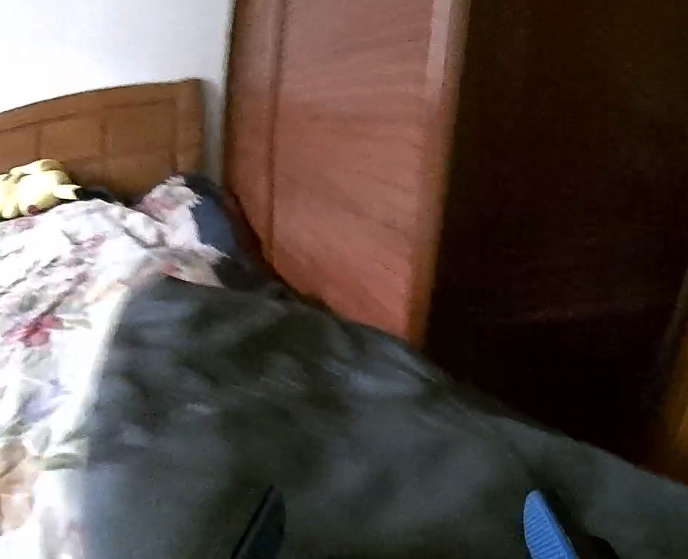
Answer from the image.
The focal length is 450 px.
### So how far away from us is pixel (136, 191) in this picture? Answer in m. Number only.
1.75

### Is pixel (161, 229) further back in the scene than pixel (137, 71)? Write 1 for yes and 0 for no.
0

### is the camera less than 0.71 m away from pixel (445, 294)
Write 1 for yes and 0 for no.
1

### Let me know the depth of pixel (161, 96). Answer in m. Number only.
1.72

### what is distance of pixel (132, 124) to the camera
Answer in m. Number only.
1.69

